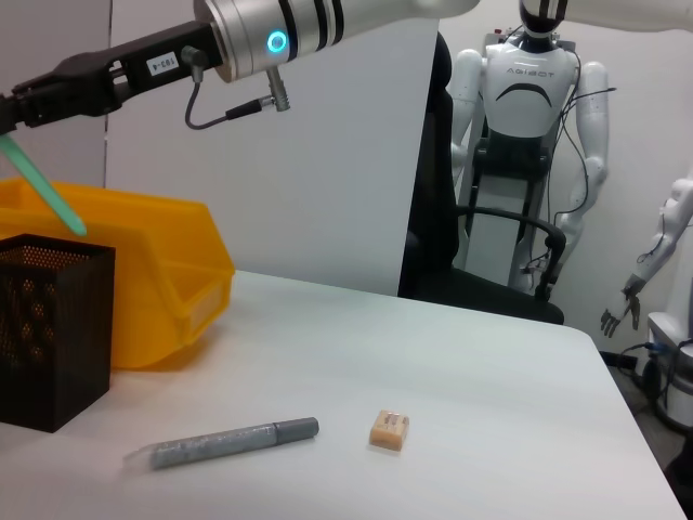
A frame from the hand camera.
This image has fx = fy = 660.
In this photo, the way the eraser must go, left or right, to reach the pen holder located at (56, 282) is left.
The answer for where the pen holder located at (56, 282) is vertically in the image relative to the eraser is up.
